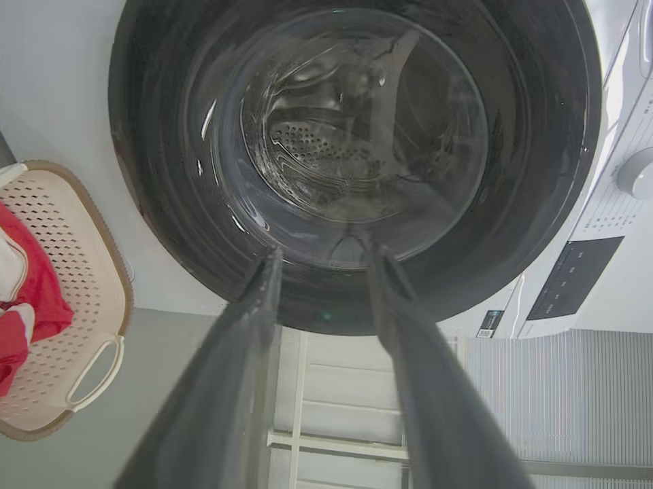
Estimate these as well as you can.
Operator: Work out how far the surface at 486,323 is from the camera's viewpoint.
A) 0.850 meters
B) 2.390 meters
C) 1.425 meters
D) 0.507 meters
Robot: D) 0.507 meters
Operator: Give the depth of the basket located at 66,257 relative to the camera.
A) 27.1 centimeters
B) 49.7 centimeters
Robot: B) 49.7 centimeters
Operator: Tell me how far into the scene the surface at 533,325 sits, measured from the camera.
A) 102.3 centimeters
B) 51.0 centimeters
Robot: B) 51.0 centimeters
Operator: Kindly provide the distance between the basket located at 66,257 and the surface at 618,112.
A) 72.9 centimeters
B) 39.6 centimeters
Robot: A) 72.9 centimeters
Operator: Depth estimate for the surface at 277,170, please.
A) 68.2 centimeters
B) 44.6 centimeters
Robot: B) 44.6 centimeters
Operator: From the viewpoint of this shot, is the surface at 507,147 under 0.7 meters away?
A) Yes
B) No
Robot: A) Yes
